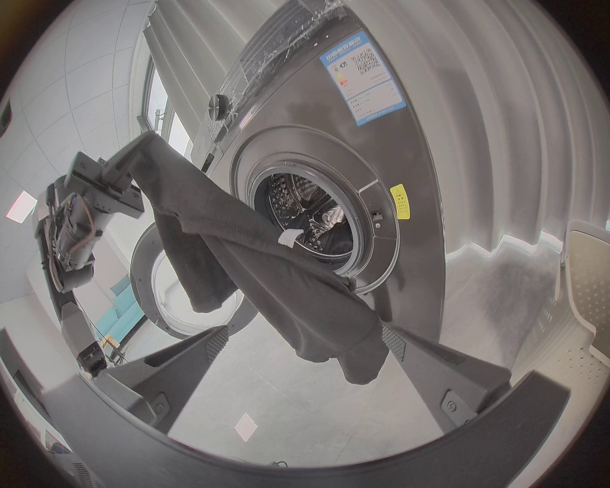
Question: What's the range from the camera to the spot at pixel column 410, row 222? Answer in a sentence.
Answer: The spot at pixel column 410, row 222 sits 22.3cm from the camera.

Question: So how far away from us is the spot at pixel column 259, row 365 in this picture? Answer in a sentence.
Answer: From where the picture was taken, the spot at pixel column 259, row 365 is about 62.2cm away.

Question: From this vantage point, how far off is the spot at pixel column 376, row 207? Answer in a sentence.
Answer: The distance from the camera to the spot at pixel column 376, row 207 is 25.1cm.

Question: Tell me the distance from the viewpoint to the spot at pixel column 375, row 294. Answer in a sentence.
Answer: The depth of the spot at pixel column 375, row 294 is 37.6cm.

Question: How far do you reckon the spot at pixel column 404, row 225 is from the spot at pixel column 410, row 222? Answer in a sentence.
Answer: The distance of the spot at pixel column 404, row 225 from the spot at pixel column 410, row 222 is about 1.2cm.

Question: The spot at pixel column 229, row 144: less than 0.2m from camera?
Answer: no

